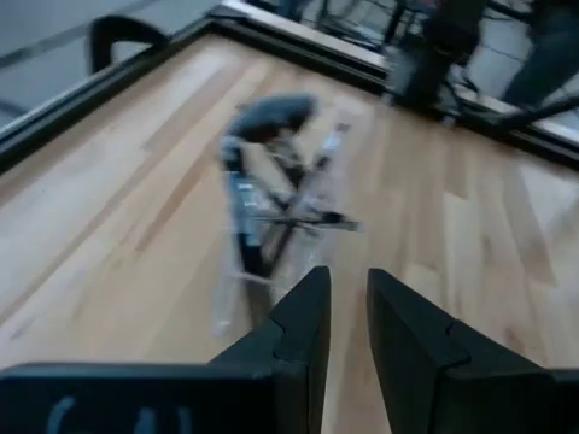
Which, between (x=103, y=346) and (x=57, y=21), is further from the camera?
(x=57, y=21)

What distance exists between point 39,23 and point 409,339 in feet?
9.061

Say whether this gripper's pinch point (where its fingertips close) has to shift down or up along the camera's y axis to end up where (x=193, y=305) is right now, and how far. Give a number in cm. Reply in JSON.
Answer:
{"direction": "down", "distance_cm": 4.7}

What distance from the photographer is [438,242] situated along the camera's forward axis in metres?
0.413

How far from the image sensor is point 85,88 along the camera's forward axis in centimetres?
43.4

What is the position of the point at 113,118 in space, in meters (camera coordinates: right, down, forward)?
(-0.189, -0.106, 0.438)

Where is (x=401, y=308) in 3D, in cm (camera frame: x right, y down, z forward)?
(2.3, 1.9, 7.9)

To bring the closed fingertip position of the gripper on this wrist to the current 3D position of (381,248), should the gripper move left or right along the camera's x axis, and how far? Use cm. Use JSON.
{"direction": "right", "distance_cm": 7.4}

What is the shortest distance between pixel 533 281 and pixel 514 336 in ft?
0.303

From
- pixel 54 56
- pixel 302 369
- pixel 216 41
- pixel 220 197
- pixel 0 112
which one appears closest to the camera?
pixel 302 369

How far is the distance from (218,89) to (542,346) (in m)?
0.477

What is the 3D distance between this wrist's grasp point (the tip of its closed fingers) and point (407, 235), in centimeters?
31.9

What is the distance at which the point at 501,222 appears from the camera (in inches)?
18.36

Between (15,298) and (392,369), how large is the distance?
0.284 meters

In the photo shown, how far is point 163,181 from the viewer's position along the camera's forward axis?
1.271ft

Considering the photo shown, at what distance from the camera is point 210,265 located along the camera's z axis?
329 millimetres

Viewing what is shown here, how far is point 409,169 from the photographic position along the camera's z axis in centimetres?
50.1

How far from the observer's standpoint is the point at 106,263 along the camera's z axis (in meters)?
0.310

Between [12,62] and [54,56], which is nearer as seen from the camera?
[12,62]

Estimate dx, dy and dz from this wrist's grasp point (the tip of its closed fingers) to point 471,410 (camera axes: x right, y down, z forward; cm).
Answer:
(0.6, 0.6, -5.8)

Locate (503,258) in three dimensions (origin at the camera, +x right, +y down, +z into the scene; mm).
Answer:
(240, 47, 419)

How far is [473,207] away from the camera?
47.4cm

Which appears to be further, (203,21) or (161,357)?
(203,21)

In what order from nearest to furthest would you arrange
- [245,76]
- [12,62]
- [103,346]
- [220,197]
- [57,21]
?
[103,346] < [220,197] < [245,76] < [12,62] < [57,21]

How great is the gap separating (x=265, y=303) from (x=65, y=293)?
14.2 cm

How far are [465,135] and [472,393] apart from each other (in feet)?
2.096

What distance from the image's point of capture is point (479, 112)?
62.3 centimetres
